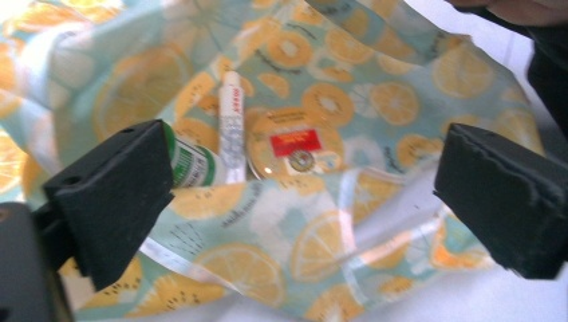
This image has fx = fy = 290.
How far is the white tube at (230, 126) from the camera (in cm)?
21.4
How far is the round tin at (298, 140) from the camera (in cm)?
21.8
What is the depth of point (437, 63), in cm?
26.0
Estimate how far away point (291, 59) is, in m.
0.279
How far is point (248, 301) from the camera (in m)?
0.182
